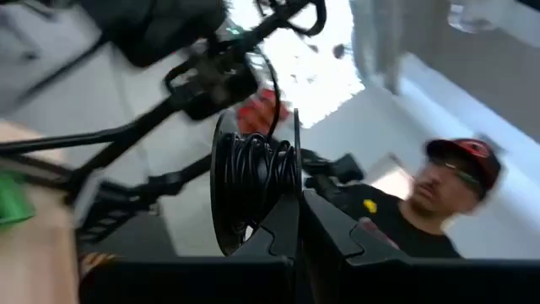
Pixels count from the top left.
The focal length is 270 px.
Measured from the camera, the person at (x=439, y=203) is 69 cm away.
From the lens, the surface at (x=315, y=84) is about 390 cm away.
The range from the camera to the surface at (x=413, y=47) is 340 cm.
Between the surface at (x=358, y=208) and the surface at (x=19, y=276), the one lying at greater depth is the surface at (x=358, y=208).
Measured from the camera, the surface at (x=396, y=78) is 347 cm away.
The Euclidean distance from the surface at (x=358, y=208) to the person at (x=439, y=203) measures 20 cm.
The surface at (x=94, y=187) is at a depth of 69 cm.
